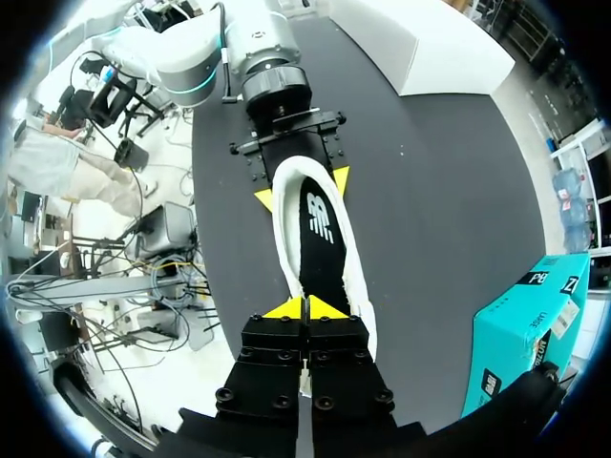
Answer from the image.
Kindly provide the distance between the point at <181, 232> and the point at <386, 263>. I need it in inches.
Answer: 38.5 inches
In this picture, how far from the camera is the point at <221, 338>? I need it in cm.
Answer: 102.9 centimeters
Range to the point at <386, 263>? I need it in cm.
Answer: 26.0 centimeters
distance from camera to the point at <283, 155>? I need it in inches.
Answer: 11.7 inches
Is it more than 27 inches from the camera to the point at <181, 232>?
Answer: Yes
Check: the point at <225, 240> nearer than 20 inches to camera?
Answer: Yes
